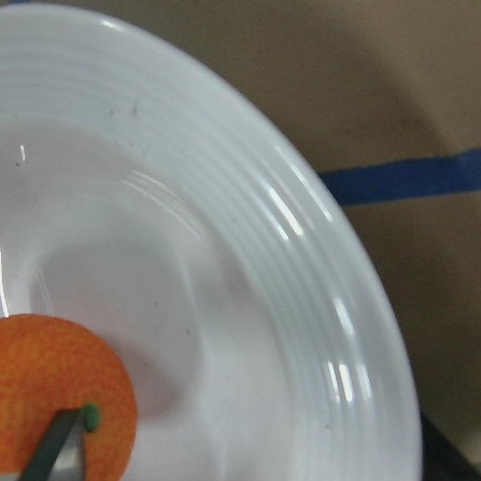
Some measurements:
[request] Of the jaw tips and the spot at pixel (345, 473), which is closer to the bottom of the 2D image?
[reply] The spot at pixel (345, 473).
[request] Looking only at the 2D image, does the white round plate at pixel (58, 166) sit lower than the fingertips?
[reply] No.
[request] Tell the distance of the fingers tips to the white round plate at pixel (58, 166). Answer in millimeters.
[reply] Approx. 98 mm.
